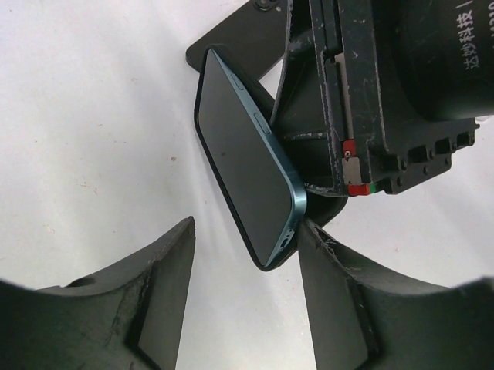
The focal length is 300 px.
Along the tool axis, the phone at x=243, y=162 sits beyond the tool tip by 4.0 centimetres.
